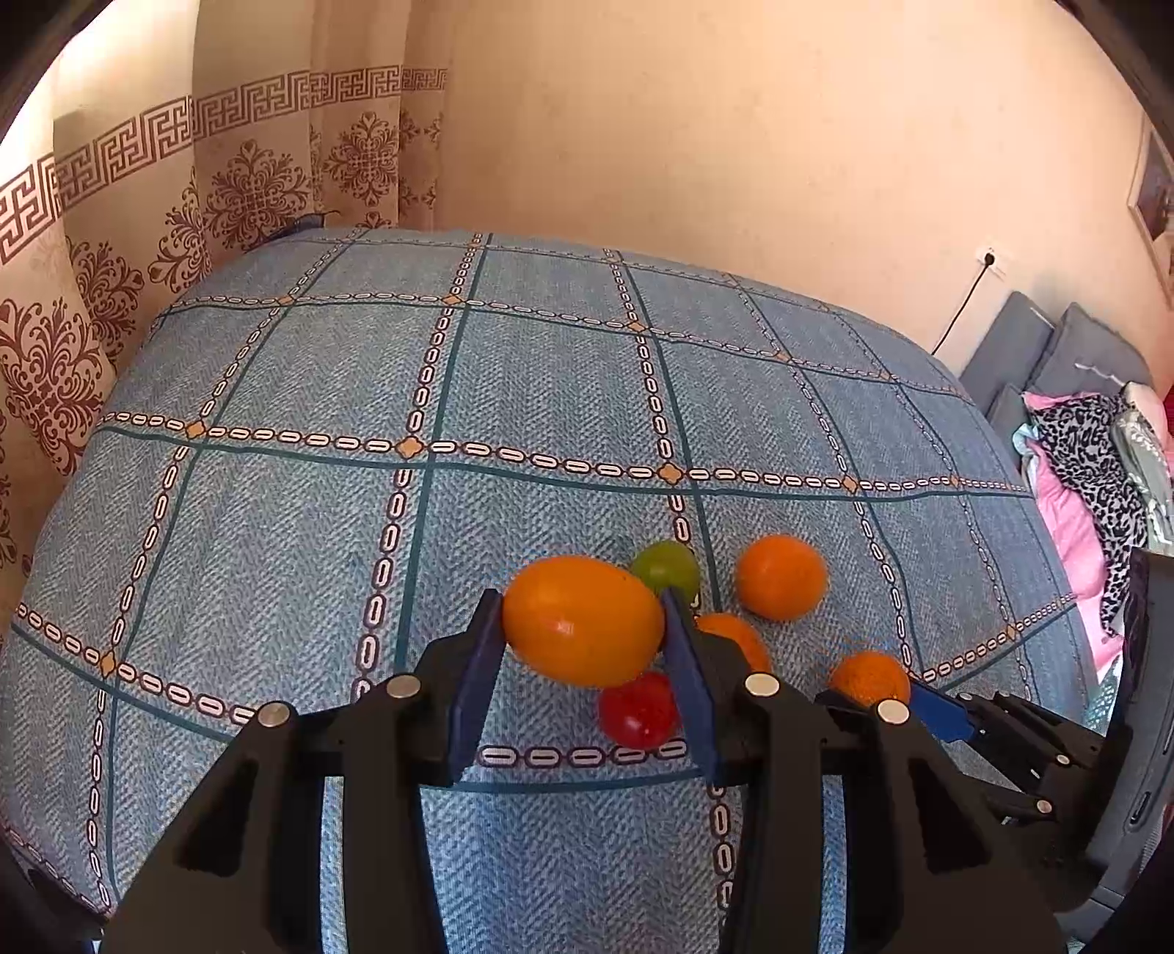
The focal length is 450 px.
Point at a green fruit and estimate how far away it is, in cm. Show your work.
Pixel: (662, 564)
Endpoints: (645, 548), (698, 592)
Apparent span = sqrt((698 - 645)^2 + (592 - 548)^2) = 69 px
Physical span: about 2.7 cm
Depth = focal length * physical span / apparent span = 450 * 2.7 / 69 = 17.6 cm
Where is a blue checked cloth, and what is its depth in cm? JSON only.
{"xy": [340, 442], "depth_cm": 19.1}
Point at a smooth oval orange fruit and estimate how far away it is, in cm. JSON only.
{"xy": [719, 621], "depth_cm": 14.9}
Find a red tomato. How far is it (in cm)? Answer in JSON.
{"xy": [637, 713], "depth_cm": 13.2}
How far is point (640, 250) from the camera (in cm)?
95.9
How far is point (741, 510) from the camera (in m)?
0.220
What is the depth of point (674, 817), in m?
0.126
